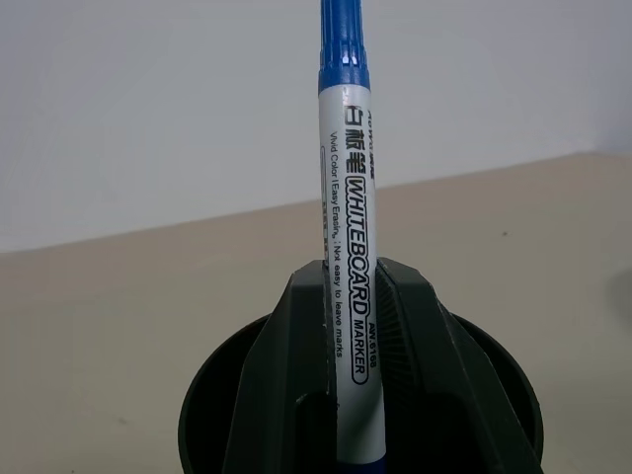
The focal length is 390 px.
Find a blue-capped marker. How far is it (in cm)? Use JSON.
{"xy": [343, 78], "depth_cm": 8.7}
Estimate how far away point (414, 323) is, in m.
0.066
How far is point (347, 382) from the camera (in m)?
0.083
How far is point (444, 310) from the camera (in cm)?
7.2
